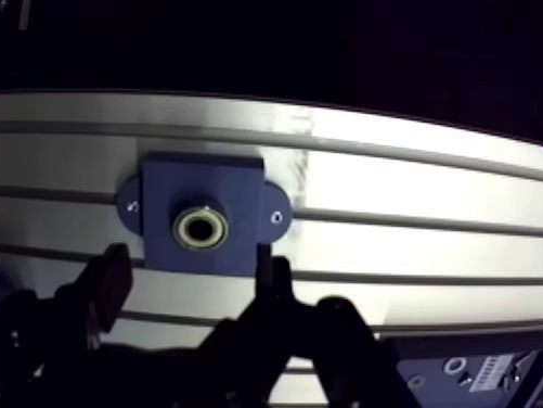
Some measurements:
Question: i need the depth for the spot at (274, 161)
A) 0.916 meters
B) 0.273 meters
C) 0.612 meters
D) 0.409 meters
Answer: B)

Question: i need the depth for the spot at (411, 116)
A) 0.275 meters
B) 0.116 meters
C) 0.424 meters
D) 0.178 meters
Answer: A)

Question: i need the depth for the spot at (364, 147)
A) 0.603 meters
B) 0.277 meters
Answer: B)

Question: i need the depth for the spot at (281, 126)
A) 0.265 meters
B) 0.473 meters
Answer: A)

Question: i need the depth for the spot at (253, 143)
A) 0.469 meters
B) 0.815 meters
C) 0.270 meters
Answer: C)

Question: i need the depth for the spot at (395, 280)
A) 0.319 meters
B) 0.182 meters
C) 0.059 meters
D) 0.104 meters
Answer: A)

